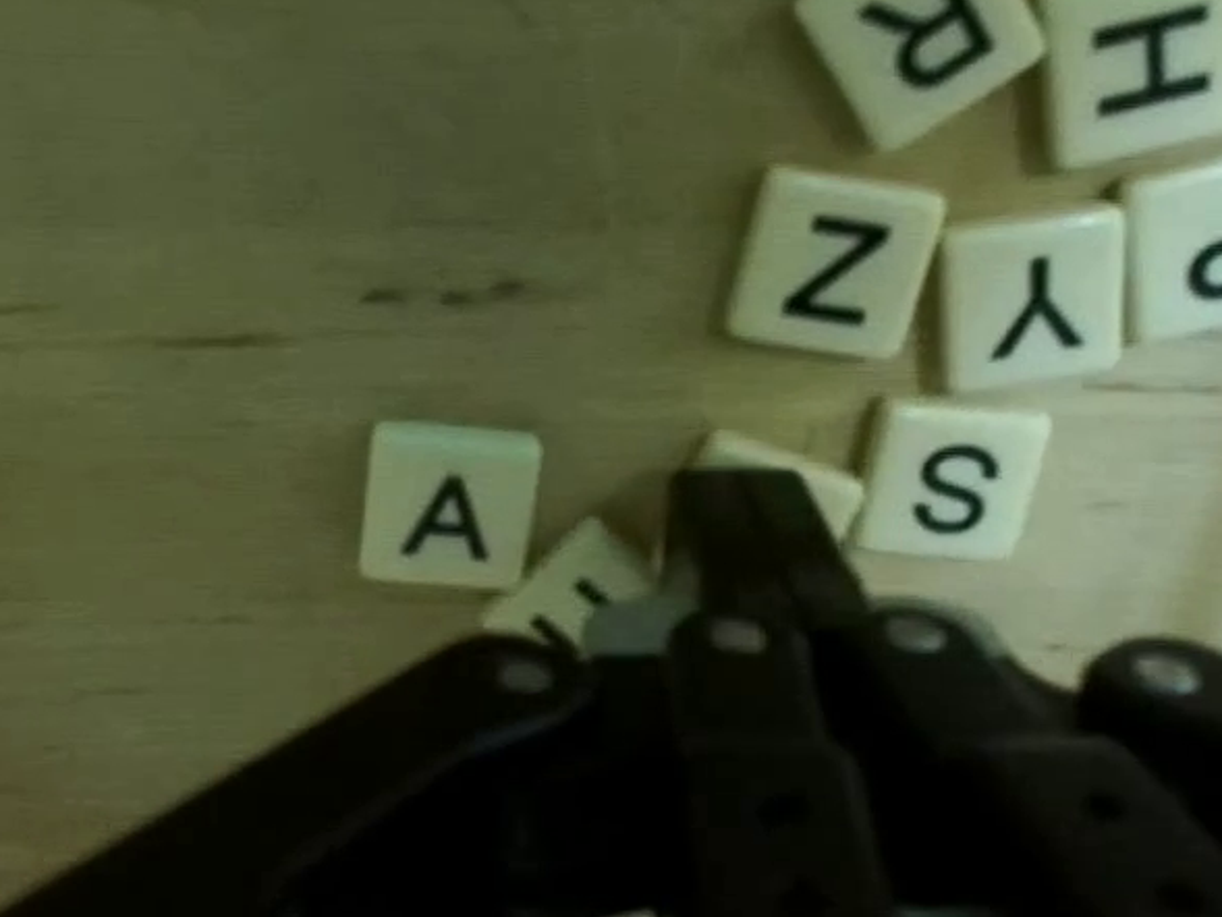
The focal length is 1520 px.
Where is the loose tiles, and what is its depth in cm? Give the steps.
Location: (837, 260)
Edge pixels: (745, 244), (923, 288)
Size in pixels = √((923 − 745)² + (288 − 244)²) = 183 px
Actual size ≈ 2.0 cm
Distance from the camera = focal length × actual size / size in pixels = 1520 × 2.0 / 183 = 16.6 cm
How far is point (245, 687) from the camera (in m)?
0.19
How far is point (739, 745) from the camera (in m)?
0.10
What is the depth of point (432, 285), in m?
0.16
